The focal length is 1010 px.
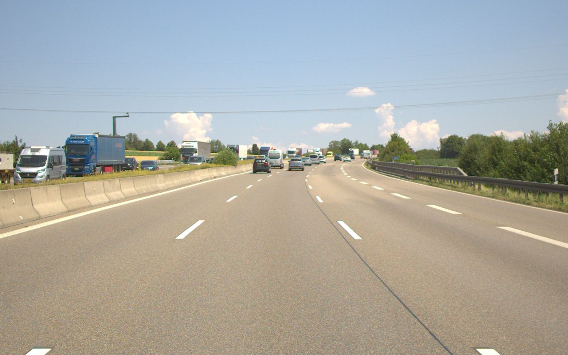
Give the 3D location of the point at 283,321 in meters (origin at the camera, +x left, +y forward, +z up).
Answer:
(-0.02, 9.84, -1.42)

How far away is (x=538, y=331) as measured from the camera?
931 cm

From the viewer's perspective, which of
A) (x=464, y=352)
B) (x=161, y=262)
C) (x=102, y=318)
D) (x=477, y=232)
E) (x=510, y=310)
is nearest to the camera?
(x=464, y=352)

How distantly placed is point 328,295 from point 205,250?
6053 mm

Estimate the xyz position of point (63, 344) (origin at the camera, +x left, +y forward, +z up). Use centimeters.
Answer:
(186, 864, -145)

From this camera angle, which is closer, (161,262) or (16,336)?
(16,336)

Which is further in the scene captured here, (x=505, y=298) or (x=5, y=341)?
(x=505, y=298)

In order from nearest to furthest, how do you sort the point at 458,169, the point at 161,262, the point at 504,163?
the point at 161,262 < the point at 458,169 < the point at 504,163

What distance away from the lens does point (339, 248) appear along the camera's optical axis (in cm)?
1812

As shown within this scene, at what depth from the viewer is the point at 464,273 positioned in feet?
47.1

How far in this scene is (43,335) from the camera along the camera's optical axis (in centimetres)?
896

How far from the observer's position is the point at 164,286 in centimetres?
1244

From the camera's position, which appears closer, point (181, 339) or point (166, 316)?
point (181, 339)

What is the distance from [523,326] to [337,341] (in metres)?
1.97

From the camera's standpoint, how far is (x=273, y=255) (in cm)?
1668

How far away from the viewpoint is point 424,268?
14.8 metres

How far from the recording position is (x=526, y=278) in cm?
1378

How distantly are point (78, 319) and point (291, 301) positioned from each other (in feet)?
8.21

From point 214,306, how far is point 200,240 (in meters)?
9.01

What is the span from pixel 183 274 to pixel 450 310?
444 cm

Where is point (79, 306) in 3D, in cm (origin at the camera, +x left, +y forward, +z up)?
(216, 1078, -139)

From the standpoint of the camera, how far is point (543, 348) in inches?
335

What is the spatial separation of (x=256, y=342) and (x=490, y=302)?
148 inches
